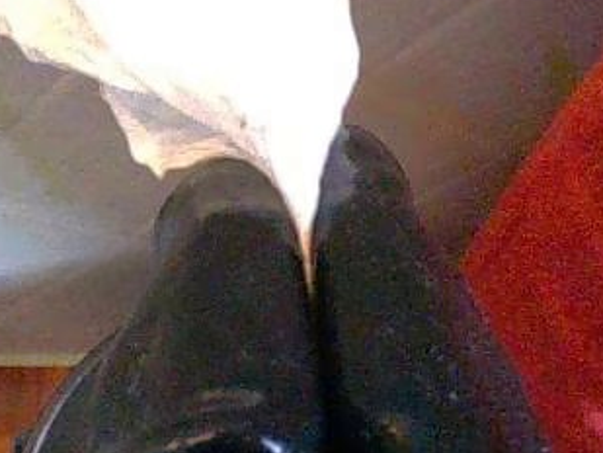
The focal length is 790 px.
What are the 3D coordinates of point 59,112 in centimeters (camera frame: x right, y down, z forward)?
(-9.9, -4.6, 31.8)

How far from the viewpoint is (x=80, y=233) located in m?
0.417

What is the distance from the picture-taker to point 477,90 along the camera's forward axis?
1.003 feet

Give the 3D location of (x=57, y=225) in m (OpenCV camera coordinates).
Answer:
(-0.128, -0.001, 0.408)

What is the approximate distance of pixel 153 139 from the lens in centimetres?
8.7

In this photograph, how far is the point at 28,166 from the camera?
0.356m

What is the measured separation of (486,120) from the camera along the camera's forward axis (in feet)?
1.055

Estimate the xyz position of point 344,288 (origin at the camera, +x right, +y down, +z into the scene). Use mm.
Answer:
(3, 5, 63)

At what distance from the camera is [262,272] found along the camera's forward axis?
63 millimetres

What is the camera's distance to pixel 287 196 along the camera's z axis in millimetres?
74

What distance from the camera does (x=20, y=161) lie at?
0.353 m

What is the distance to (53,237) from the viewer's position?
422mm
